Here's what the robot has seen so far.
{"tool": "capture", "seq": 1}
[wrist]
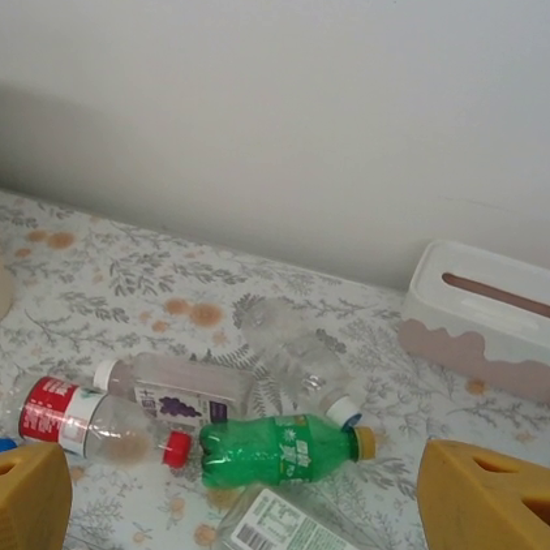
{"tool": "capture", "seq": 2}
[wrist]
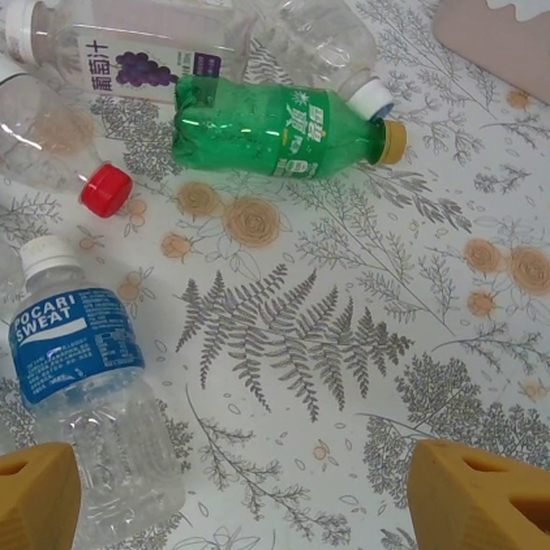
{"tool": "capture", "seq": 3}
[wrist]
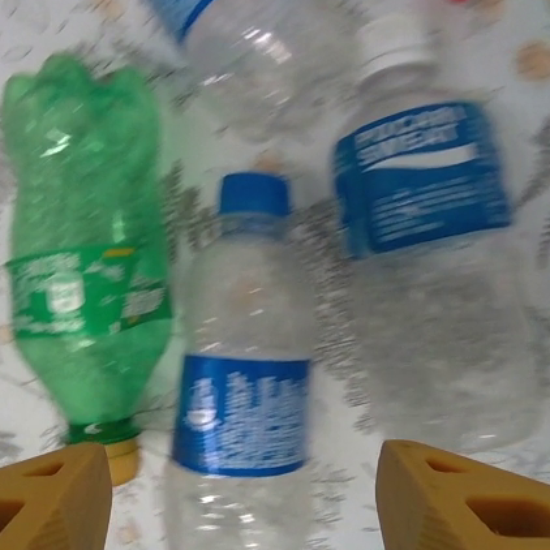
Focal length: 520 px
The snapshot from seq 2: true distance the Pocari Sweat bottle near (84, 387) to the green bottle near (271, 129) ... 19 centimetres
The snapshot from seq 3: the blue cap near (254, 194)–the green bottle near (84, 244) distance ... 7 centimetres
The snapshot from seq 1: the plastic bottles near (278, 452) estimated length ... 16 centimetres
